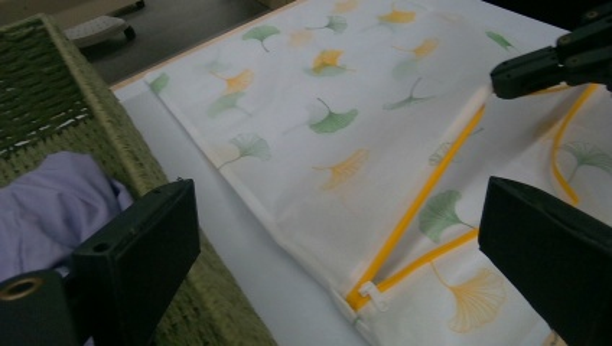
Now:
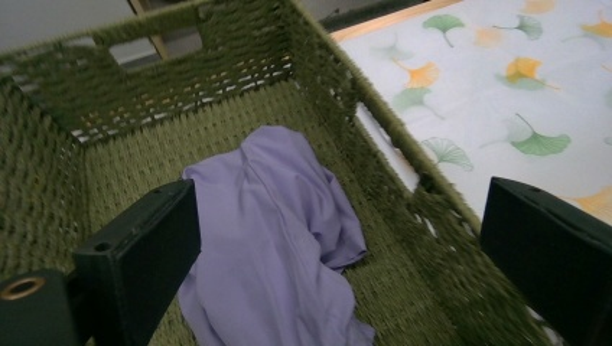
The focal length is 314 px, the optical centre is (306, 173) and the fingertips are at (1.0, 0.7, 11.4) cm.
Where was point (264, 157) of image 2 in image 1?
[40, 182]
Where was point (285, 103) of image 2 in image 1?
[102, 131]
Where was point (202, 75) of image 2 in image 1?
[2, 120]
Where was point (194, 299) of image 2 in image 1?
out of view
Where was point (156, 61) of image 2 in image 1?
out of view
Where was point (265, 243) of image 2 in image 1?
[6, 260]
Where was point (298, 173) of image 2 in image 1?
[67, 191]
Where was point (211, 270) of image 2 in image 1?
out of view
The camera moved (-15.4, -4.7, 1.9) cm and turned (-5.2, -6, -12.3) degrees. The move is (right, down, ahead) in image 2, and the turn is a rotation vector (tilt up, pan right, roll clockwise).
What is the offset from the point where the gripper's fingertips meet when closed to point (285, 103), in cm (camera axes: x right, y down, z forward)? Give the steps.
Match in image 1: (102, 131)
Lens distortion: small
Without the rotation = (102, 131) rotated by (5.2, 6, 12.3) degrees = (158, 67)
Disparity in x = 158 - 285 = -127 px
Pixels from centre = 158 - 306 = -148 px
Depth = (focal length * move right - pixels from centre * move ahead) / disparity = (314 * (-15.4) - (-148) * 1.9) / (-127) = (-4835.6 - (-281.2)) / (-127) = -4554.4 / (-127) = 35.9 cm
Right of the camera = (x - centre x) * depth / focal length = (285 - 306) * 35.9 / 314 = -2.4 cm
Down from the camera = (y - centre y) * depth / focal length = (103 - 173) * 35.9 / 314 = -8.0 cm
Offset = (right, down, depth) - fingertips = (-2.4, -8.0, 35.9) - (1.0, 0.7, 11.4) = (-3.4, -8.7, 24.5) cm
Is that point where the fingertips would close? no
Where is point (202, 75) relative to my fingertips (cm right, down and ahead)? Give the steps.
Match in image 1: (2, 120)
Lens distortion: small
Without the rotation = (2, 120) rotated by (5.2, 6, 12.3) degrees = (72, 39)
Disparity in x = 72 - 202 = -130 px
Pixels from centre = 72 - 306 = -234 px
Depth = (focal length * move right - pixels from centre * move ahead) / disparity = (314 * (-15.4) - (-234) * 1.9) / (-130) = (-4835.6 - (-444.6)) / (-130) = -4391 / (-130) = 33.8 cm
Right of the camera = (x - centre x) * depth / focal length = (202 - 306) * 33.8 / 314 = -11.2 cm
Down from the camera = (y - centre y) * depth / focal length = (75 - 173) * 33.8 / 314 = -10.5 cm
Offset = (right, down, depth) - fingertips = (-11.2, -10.5, 33.8) - (1.0, 0.7, 11.4) = (-12.2, -11.2, 22.4) cm
Is that point where the fingertips would close? no
